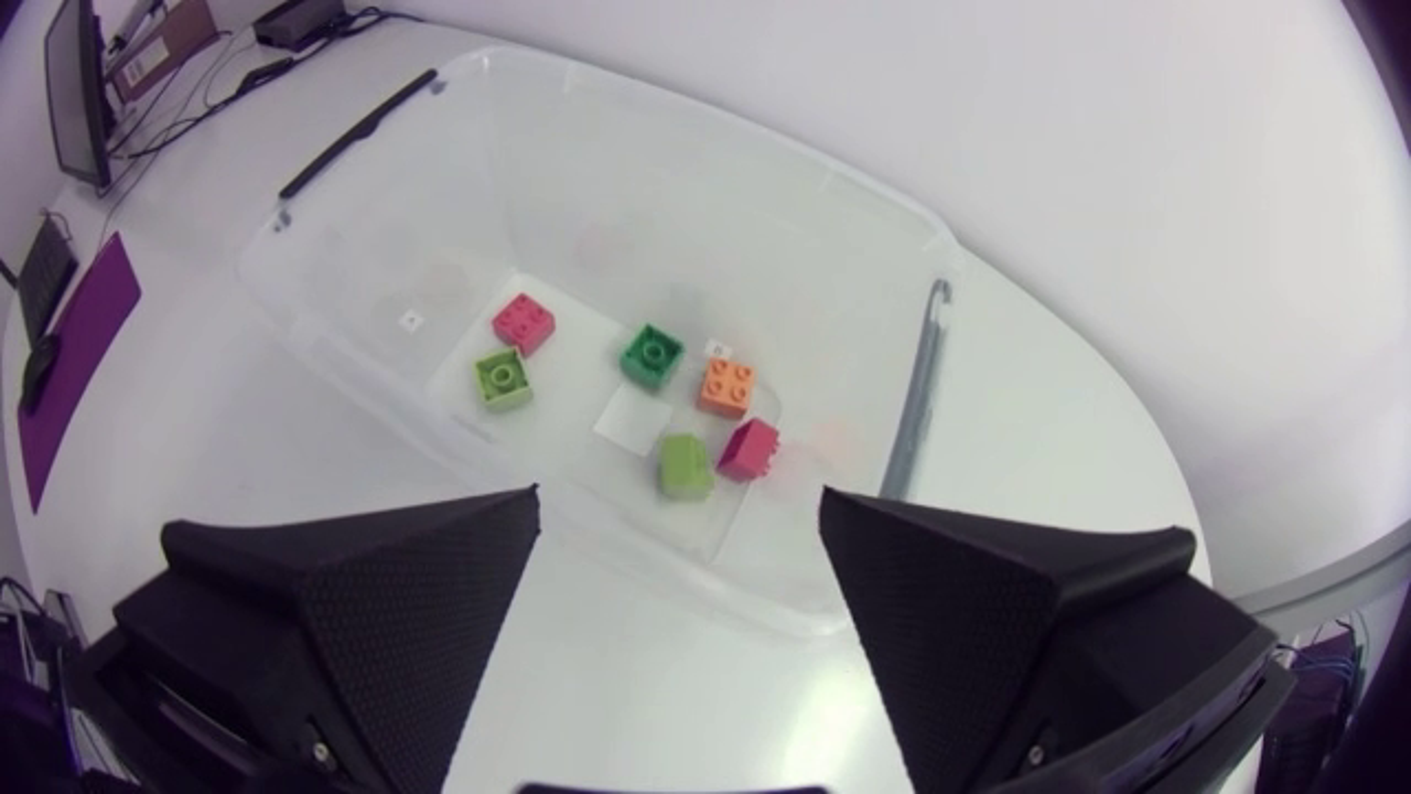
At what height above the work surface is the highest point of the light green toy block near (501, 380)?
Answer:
It reaches 1.0 inches.
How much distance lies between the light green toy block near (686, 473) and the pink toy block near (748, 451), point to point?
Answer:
Approximately 1.5 inches.
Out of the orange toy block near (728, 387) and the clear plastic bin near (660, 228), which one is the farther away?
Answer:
Looks like the orange toy block.
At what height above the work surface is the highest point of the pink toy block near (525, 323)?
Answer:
Its top is 1.0 inches up.
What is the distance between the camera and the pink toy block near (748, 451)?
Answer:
11.5 inches from the camera.
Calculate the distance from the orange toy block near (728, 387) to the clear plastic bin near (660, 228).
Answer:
That's roughly 4.3 inches.
